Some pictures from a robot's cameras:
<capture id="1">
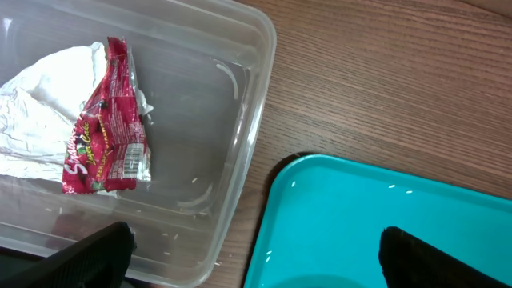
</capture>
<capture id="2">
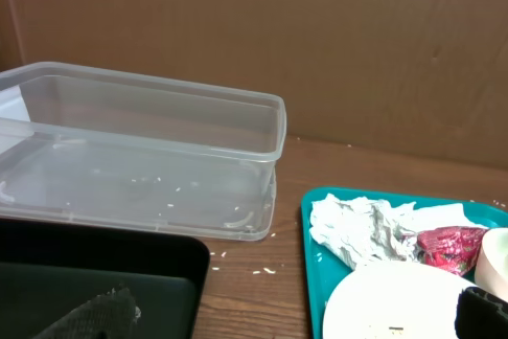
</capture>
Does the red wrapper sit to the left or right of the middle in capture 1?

left

